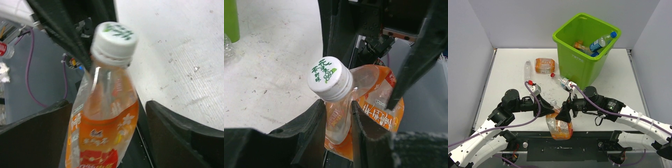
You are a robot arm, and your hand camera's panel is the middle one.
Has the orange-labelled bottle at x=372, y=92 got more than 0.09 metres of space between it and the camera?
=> Yes.
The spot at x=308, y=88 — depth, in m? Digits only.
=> 0.424
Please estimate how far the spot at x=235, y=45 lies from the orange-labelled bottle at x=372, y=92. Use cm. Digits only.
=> 39.5
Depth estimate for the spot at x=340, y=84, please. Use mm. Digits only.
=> 102
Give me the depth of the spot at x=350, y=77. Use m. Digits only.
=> 0.110
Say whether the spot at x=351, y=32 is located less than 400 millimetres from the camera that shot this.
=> Yes.
